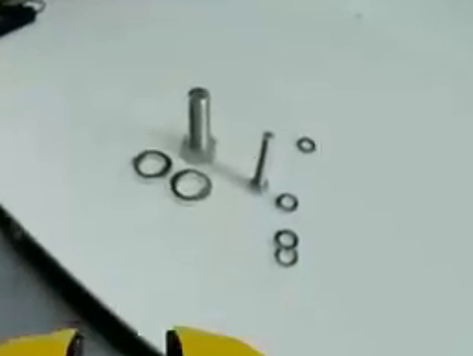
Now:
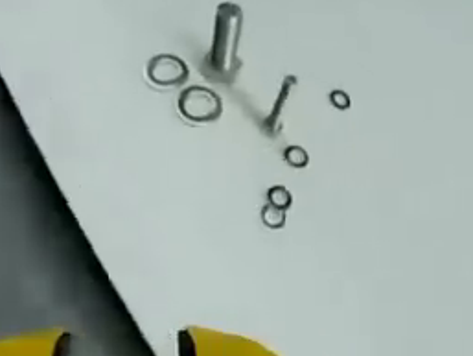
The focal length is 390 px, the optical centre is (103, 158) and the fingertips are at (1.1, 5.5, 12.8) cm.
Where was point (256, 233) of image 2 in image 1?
[272, 275]
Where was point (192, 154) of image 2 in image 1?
[195, 229]
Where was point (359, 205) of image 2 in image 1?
[355, 224]
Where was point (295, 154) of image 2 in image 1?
[286, 200]
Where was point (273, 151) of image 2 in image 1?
[266, 204]
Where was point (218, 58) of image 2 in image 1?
[196, 140]
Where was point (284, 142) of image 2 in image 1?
[273, 194]
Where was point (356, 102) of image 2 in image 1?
[322, 144]
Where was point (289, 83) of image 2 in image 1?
[267, 139]
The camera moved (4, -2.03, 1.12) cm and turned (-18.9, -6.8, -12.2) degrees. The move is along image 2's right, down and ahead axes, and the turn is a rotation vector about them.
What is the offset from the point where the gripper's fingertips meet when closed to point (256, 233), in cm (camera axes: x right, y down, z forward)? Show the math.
Same point in image 1: (272, 275)
Lens distortion: too large to triangulate
Depth by eye ≈ 24.3 cm
Right of the camera ≈ 10.2 cm
Down from the camera ≈ 5.0 cm
From the fingertips = (right, down, depth) - fingertips = (10.2, 5.0, 24.3) - (1.1, 5.5, 12.8) = (9.1, -0.5, 11.5) cm
Between the fingers? no
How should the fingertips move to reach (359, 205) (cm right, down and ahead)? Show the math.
Same point in image 1: (355, 224)
Lens distortion: large, but it mostly cancels out here
Corrected for the turn = (355, 224) rotated by (18.9, 6.8, 12.2) degrees = (411, 156)
Shift in x = 411 - 359 = 52 px
Pixels from centre = 411 - 103 = 308 px
Depth = (focal length · move right - pixels from centre · move ahead) / shift = (390 · 4 - 308 · 1.12) / 52 = (1560 - 344.96) / 52 = 1215.04 / 52 = 23.4 cm
Right of the camera ≈ 18.3 cm
Down from the camera ≈ 3.4 cm
From the fingertips = (right, down, depth) - fingertips = (18.3, 3.4, 23.4) - (1.1, 5.5, 12.8) = (17.2, -2.1, 10.6) cm
Between the fingers? no
